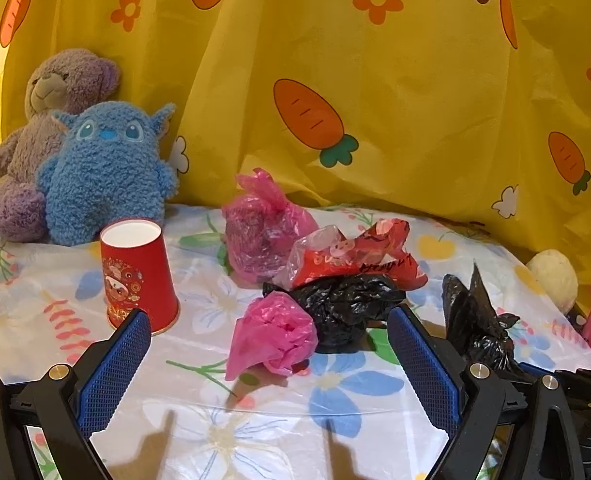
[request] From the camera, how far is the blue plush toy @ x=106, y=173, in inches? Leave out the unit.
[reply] 11.6
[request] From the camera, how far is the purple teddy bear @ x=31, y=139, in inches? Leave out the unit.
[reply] 12.4
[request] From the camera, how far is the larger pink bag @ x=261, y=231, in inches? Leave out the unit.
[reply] 11.5
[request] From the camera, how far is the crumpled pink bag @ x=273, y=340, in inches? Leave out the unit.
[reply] 7.2
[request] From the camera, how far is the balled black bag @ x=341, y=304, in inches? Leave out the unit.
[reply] 8.6
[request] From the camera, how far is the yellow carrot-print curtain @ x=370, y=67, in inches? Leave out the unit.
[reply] 14.8
